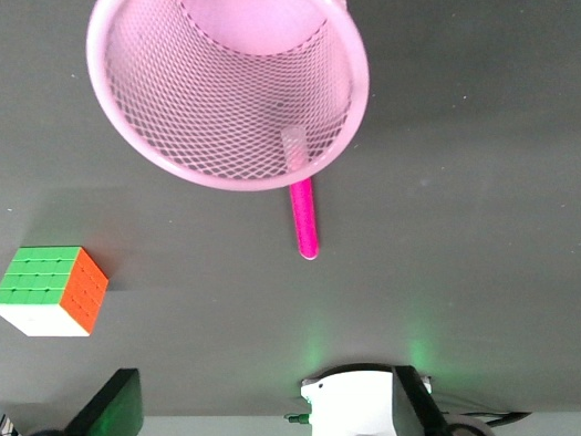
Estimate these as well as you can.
Input: Is the marker at (302, 222)'s center x pixel coordinate less than the pink cup at (139, 146)'s?
Output: No.
Input: To move the pink cup at (139, 146) onto the spot of the marker at (302, 222) by the shortest path, which way does it go in the image, left or right?
Output: Right.
